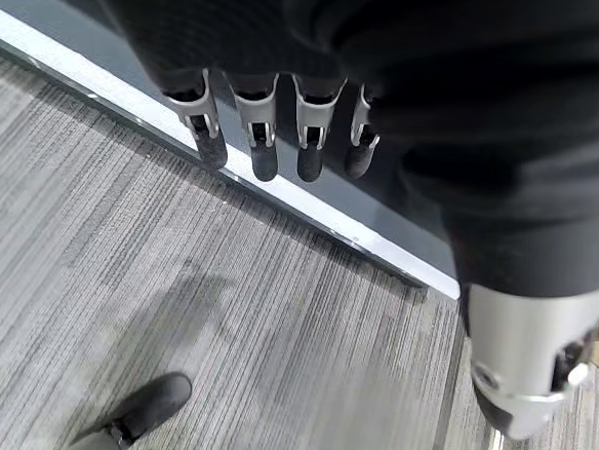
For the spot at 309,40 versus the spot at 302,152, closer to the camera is the spot at 309,40.
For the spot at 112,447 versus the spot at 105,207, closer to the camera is the spot at 112,447.
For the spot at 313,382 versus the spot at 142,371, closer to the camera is the spot at 142,371.
